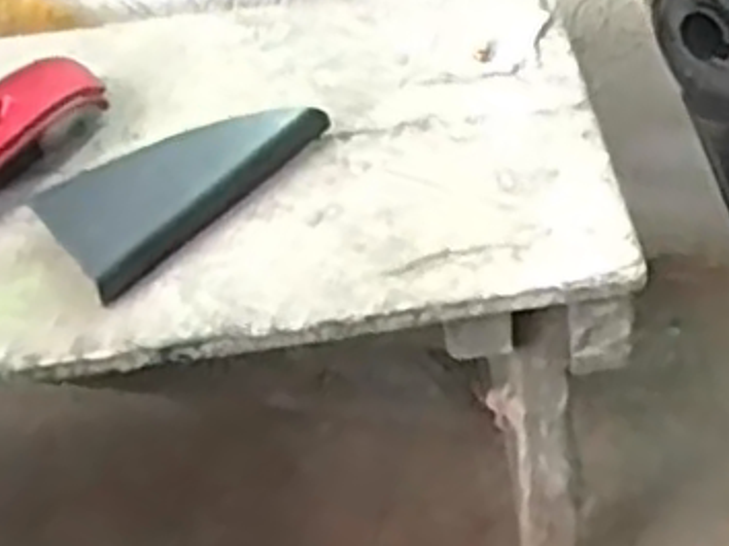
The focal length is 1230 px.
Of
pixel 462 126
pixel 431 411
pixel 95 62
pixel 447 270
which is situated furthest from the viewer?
pixel 431 411

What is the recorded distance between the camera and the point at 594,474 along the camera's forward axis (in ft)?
3.58

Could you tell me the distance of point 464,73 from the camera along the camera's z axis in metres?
0.83

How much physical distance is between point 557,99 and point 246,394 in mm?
443

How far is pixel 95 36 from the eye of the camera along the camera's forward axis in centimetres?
91.3

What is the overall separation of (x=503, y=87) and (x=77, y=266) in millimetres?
293

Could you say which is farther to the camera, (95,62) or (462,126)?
(95,62)

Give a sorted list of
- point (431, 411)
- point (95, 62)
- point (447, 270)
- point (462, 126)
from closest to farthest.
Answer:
point (447, 270), point (462, 126), point (95, 62), point (431, 411)

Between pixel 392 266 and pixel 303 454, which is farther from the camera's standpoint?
pixel 303 454

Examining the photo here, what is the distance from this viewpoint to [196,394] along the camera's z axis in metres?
1.13

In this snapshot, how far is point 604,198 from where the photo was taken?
73.3 cm

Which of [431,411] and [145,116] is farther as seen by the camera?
[431,411]

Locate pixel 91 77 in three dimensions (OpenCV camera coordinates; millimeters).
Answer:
(-180, -130, 847)

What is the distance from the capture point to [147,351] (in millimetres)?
713

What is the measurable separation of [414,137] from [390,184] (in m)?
0.04

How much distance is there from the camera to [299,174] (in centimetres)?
78.7

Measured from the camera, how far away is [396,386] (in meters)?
1.00

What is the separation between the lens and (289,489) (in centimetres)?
109.6

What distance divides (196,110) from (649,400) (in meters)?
0.54

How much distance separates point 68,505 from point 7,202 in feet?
1.36

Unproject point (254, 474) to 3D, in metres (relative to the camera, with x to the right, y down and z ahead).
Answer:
(-0.097, 0.180, 1.105)

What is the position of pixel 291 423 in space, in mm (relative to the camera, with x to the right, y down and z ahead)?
(-65, 135, 1108)

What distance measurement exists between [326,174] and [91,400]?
0.47 m
